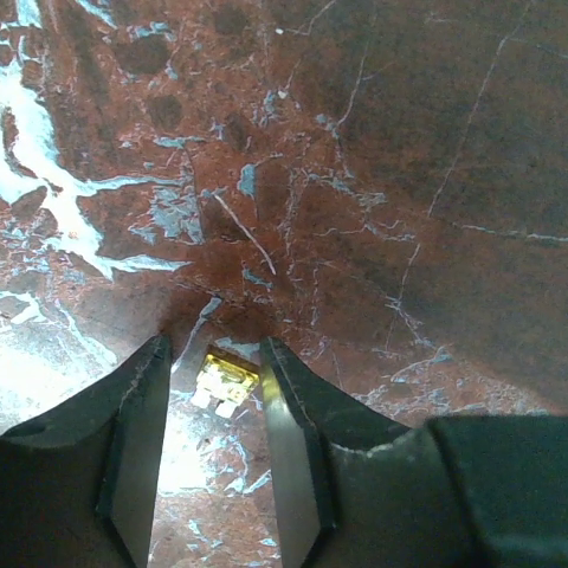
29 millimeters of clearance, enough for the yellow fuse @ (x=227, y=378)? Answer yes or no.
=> Yes.
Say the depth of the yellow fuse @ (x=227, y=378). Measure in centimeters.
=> 15.4
